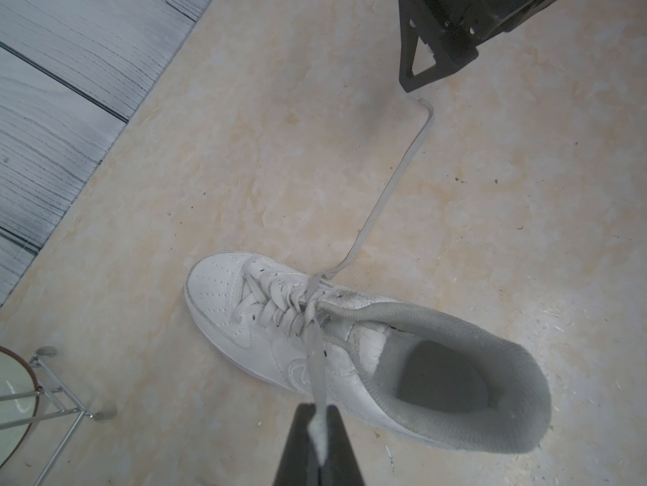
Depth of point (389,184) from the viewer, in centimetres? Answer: ~30.4 centimetres
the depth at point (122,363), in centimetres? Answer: ~27.4 centimetres
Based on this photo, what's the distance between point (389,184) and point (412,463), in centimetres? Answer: ~24.0 centimetres
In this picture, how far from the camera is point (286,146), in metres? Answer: ~0.347 metres
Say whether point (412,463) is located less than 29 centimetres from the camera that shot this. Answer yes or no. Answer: yes
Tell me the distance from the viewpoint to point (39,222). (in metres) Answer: ~0.364 metres
